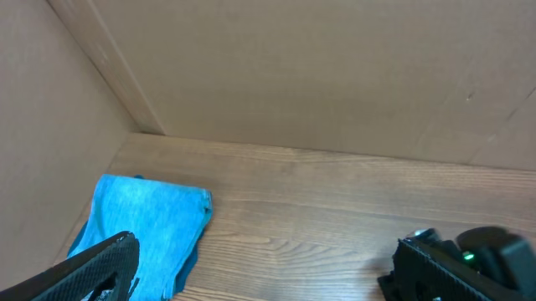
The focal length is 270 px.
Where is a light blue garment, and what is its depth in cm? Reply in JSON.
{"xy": [157, 209], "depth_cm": 56.1}
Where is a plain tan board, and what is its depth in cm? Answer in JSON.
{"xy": [65, 121], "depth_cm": 59.7}
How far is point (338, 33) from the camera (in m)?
0.46
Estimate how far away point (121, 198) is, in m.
0.57
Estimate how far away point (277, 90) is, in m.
0.59
